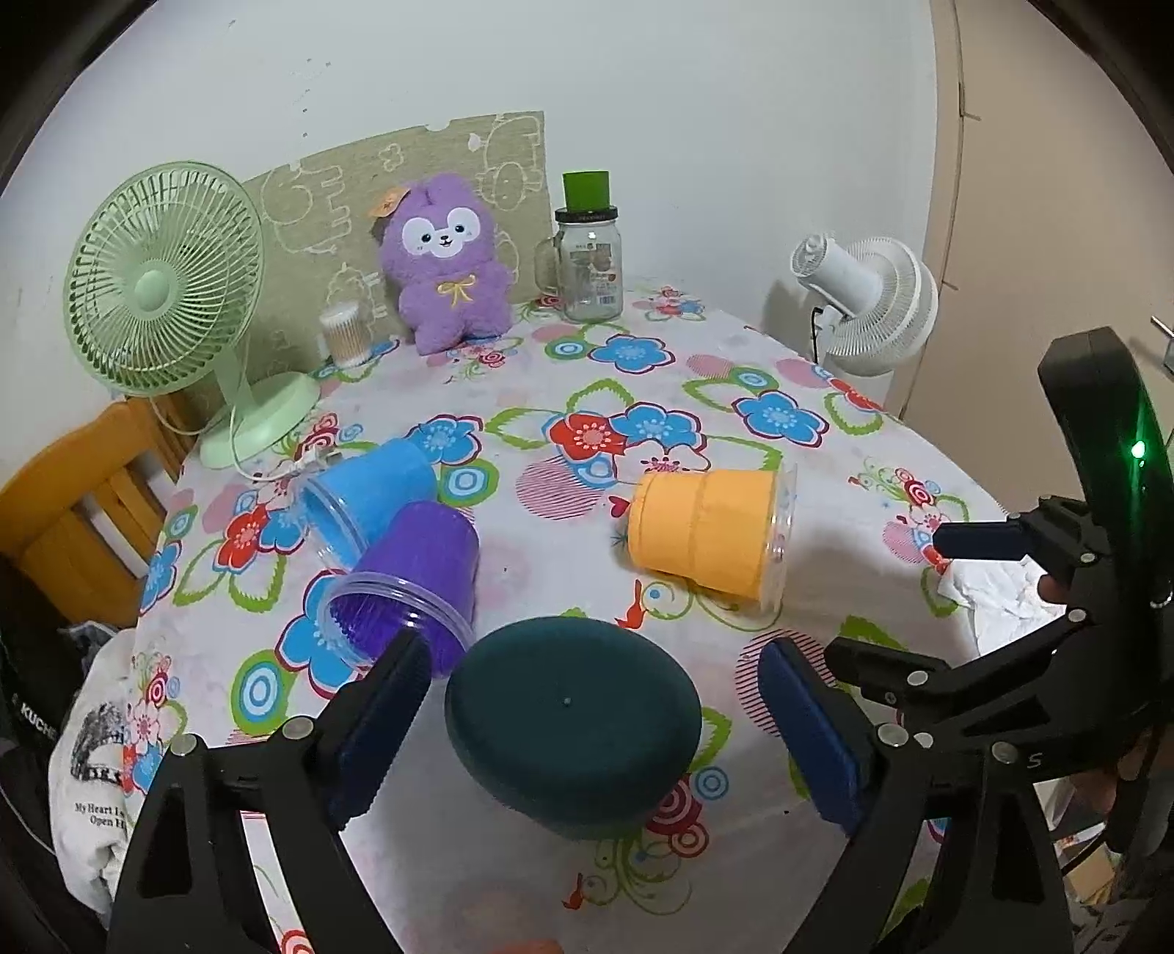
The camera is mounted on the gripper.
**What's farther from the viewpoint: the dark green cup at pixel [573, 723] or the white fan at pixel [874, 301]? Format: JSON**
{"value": "white fan"}

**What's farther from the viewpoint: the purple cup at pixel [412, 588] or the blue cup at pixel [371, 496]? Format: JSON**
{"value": "blue cup"}

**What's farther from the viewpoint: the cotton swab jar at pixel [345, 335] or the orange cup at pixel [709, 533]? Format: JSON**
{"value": "cotton swab jar"}

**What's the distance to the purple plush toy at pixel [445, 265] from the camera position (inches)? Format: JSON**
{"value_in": 17.0}

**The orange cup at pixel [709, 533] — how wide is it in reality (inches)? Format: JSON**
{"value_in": 3.0}

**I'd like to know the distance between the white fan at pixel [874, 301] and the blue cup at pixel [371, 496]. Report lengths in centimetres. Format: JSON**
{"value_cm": 82.3}

